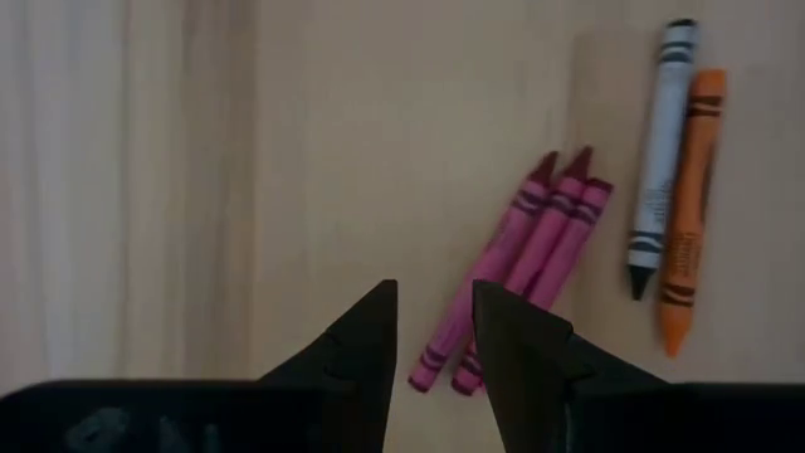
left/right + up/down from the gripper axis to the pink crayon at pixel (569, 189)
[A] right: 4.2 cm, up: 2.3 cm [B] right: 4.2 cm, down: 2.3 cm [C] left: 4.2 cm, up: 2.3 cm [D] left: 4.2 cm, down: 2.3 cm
[A]
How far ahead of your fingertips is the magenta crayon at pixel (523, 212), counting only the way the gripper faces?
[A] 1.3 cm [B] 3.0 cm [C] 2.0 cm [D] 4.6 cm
[B]
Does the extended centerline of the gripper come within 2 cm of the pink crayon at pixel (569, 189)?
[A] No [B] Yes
[A]
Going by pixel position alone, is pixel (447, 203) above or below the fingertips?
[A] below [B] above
[B]
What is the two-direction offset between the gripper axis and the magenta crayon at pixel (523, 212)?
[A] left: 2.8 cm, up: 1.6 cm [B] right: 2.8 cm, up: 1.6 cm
[B]
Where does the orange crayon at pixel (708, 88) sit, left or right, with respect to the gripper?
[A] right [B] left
[A]
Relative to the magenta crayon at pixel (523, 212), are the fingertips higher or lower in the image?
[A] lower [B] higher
[A]
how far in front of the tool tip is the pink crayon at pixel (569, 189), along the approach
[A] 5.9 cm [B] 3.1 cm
[B]
